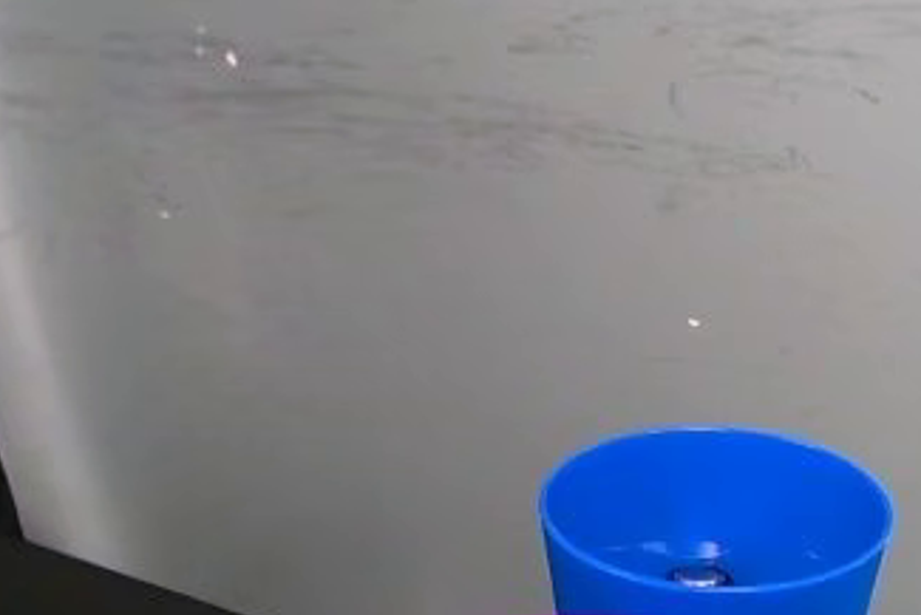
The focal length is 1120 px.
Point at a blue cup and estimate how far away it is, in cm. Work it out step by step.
Location: (743, 539)
Edge pixels: (559, 468), (864, 612)
Size in pixels = √((864 − 559)² + (612 − 468)²) = 337 px
Physical size ≈ 6.3 cm
Distance from the camera = focal length × physical size ÷ size in pixels = 1120 × 6.3 ÷ 337 = 20.9 cm
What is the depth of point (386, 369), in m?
0.771
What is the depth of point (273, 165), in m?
0.746
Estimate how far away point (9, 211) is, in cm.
90.5
